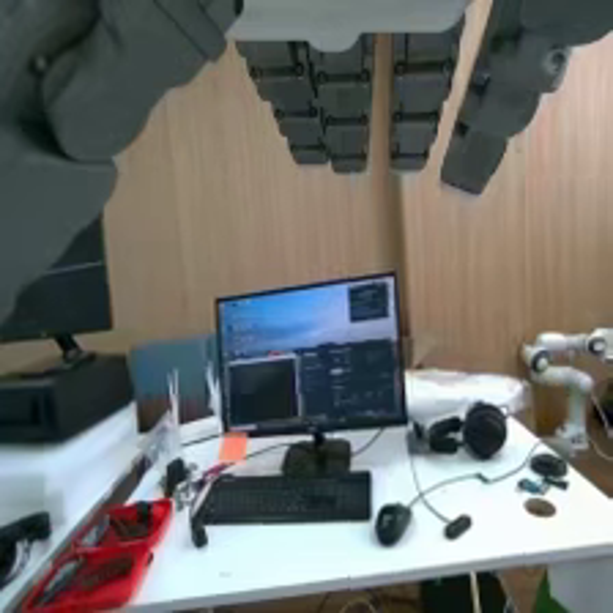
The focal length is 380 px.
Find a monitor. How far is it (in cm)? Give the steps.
Pixel: (321, 359)
Endpoints: (222, 368), (402, 354)
Size in the image = √((402 - 222)² + (368 - 354)²) = 181 px
Real size ≈ 53.1 cm
Depth = focal length × real size / size in the image = 380 × 53.1 / 181 = 111.5 cm
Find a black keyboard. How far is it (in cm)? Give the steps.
Pixel: (340, 496)
Endpoints: (203, 502), (370, 496)
Size in the image = √((370 - 203)² + (502 - 496)²) = 167 px
Real size ≈ 43.0 cm
Depth = focal length × real size / size in the image = 380 × 43.0 / 167 = 97.8 cm
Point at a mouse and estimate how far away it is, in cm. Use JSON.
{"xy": [392, 521], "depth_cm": 78.9}
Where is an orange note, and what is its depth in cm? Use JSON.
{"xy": [233, 444], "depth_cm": 110.1}
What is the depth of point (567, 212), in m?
2.626
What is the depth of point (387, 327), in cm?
105.2
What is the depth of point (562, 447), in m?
2.462
